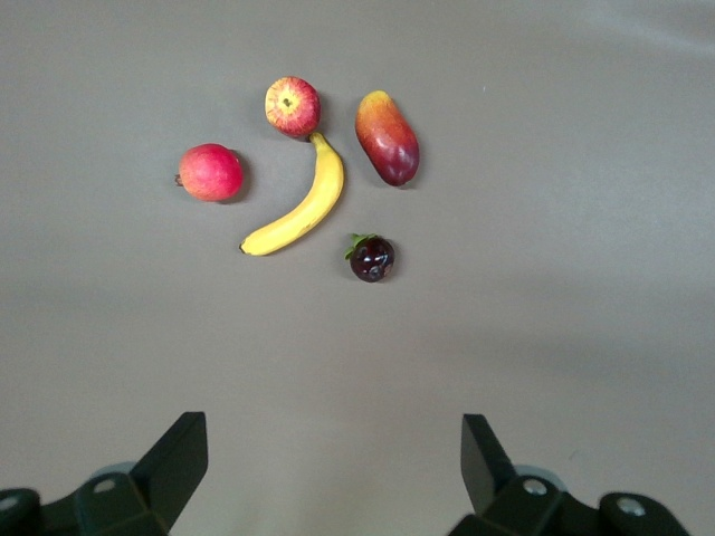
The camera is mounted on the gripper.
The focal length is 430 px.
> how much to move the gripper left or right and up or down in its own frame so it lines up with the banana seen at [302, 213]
left: 0.068 m, then up: 0.104 m
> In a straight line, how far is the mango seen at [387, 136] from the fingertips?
~0.435 m
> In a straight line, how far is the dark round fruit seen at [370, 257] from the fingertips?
~0.401 m
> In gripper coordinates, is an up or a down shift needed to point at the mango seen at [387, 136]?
up
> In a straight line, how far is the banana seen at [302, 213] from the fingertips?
~0.433 m
